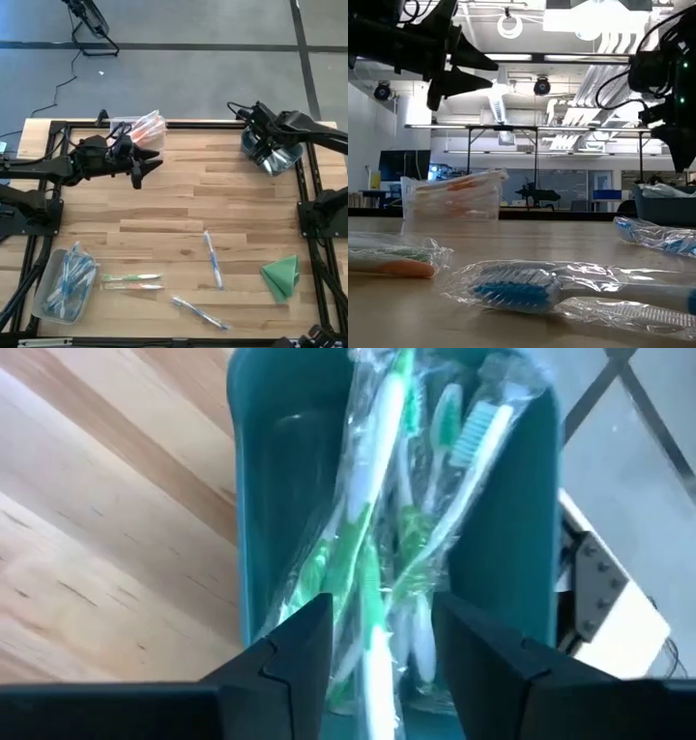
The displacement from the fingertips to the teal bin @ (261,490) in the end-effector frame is 6.1 centimeters to the left, 1.6 centimeters up and 9.2 centimeters forward.
